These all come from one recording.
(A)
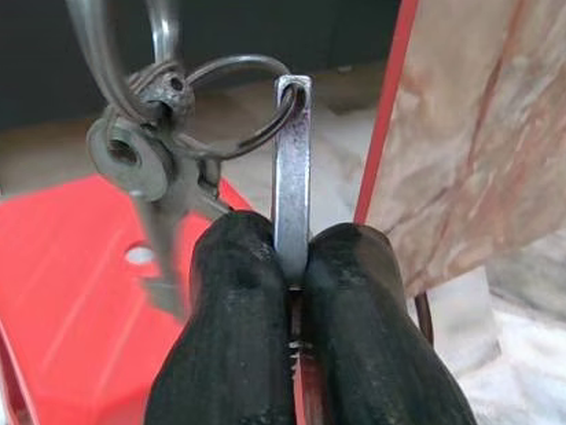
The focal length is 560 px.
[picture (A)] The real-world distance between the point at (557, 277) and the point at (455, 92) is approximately 31.9 inches.
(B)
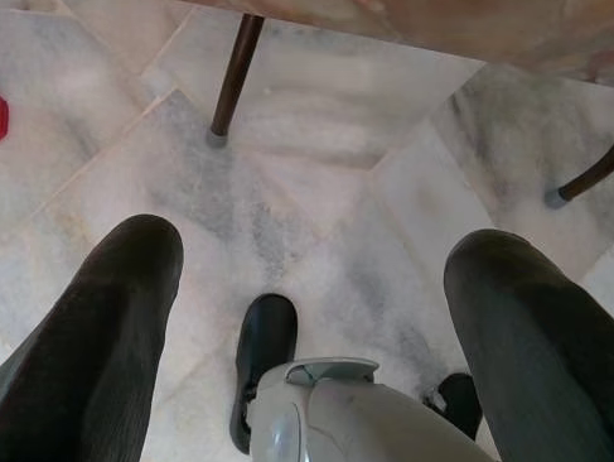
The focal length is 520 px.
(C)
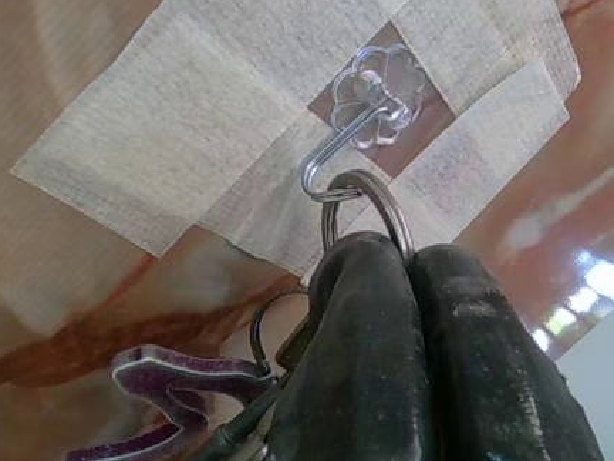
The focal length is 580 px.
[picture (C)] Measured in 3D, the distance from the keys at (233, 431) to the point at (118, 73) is 3.0 inches.
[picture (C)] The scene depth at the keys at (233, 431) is 4.9 inches.
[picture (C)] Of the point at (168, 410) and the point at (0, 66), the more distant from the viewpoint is the point at (168, 410).
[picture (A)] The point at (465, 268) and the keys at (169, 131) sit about 32.6 inches from each other.
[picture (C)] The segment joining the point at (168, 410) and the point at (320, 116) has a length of 3.1 inches.
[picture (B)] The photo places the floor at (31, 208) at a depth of 24.0 inches.
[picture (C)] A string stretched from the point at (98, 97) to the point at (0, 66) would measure 0.6 inches.
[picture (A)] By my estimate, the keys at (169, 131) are 4.2 inches from the camera.
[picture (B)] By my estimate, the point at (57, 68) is 24.5 inches from the camera.
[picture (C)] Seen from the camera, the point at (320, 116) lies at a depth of 4.8 inches.
